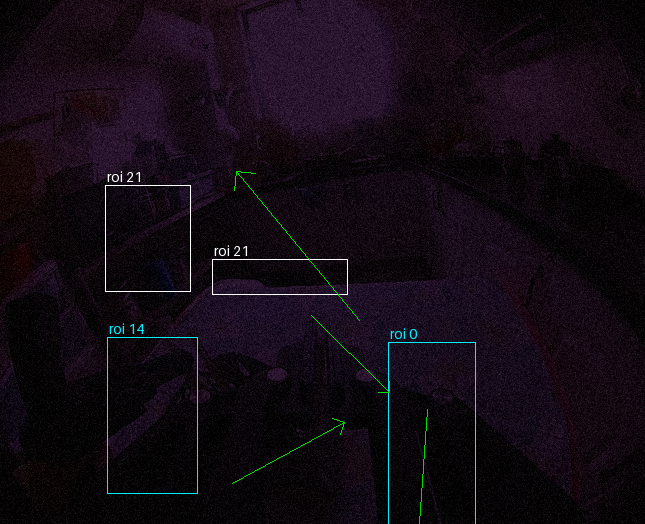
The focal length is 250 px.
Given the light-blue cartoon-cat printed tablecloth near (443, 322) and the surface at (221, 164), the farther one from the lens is the surface at (221, 164).
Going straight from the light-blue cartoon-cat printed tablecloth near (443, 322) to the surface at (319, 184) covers 120.1 cm.
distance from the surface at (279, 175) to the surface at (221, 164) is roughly 49.2 cm
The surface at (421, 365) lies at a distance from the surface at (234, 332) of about 37.2 cm.
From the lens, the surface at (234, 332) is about 49.1 cm away.
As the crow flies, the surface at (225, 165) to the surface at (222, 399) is 199.1 cm.
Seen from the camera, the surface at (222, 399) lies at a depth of 6.9 cm.
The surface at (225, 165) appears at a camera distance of 173.5 cm.
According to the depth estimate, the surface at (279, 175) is 192.3 cm from the camera.
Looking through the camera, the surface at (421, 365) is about 32.7 cm away.
